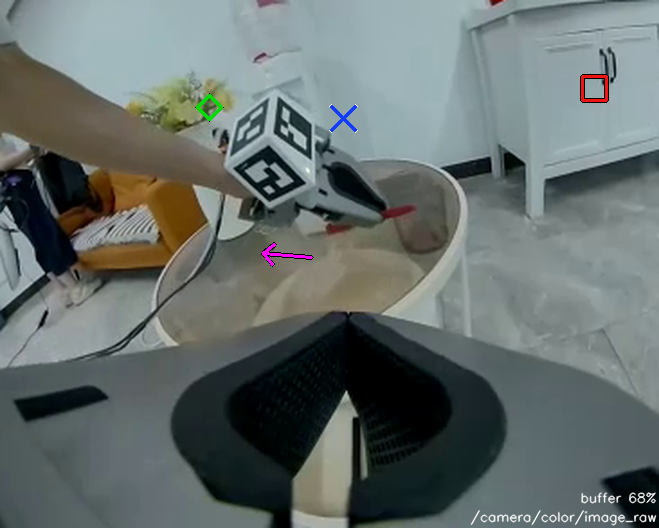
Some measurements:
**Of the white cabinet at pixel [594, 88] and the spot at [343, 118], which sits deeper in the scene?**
Farther: the spot at [343, 118]

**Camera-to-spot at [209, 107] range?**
I'd estimate 16.7 inches.

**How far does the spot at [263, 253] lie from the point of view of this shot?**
It's 19.3 inches away.

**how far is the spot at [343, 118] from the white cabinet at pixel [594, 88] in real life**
I get 43.7 inches.

